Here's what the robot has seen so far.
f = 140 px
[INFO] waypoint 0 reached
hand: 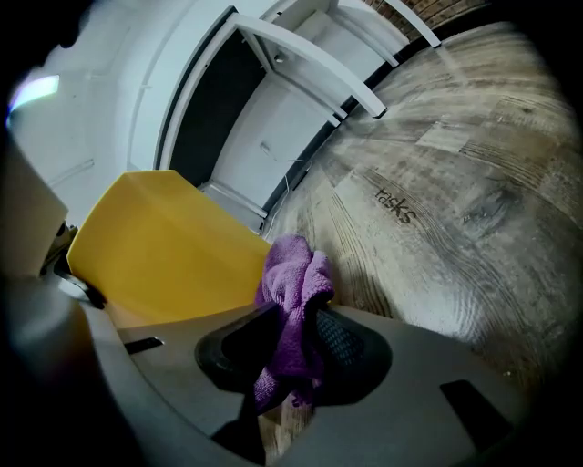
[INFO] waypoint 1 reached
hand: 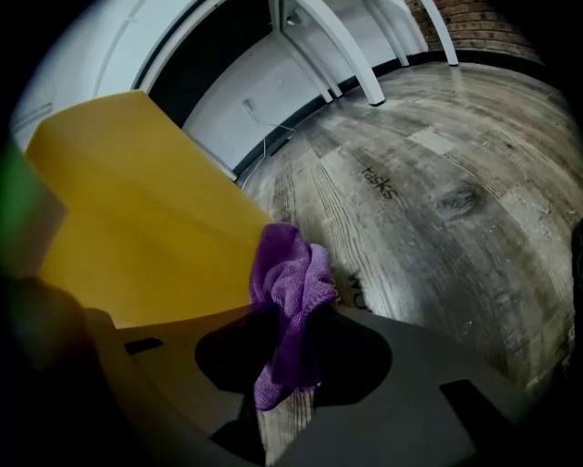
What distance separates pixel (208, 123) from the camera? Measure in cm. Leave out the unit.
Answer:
86.5
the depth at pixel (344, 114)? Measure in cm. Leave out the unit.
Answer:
49.4
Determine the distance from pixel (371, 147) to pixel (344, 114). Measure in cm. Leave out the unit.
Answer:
41.9
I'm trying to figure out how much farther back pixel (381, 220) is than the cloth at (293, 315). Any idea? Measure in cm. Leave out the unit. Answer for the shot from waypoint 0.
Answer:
10.3
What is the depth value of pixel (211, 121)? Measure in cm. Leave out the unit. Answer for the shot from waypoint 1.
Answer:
85.8
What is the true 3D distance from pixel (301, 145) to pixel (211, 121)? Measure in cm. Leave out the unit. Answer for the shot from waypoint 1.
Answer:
96.4
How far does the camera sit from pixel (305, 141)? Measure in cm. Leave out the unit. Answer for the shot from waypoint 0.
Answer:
104.9
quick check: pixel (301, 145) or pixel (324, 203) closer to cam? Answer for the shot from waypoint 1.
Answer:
pixel (324, 203)
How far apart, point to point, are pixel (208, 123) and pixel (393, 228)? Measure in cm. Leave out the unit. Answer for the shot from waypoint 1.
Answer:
145.9
